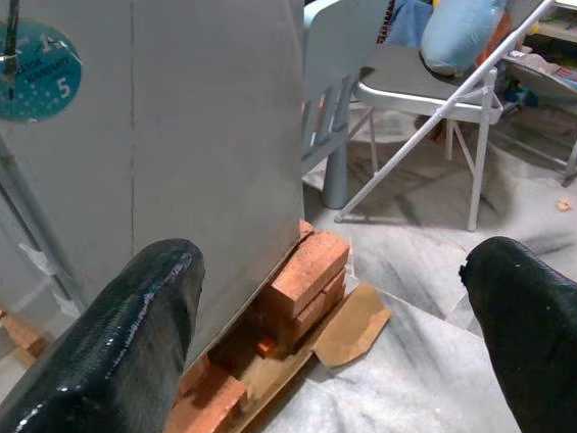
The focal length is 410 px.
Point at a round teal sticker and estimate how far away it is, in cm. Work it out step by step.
Position in the image: (31, 86)
Opposite edges: (32, 20), (32, 119)
Size in pixels = 119 − 20 = 99 px
Real size ≈ 6.3 cm
Distance = focal length × real size ÷ size in pixels = 410 × 6.3 ÷ 99 = 26.1 cm
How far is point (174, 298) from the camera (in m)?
0.077
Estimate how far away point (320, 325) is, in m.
0.899
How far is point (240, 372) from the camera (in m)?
0.856
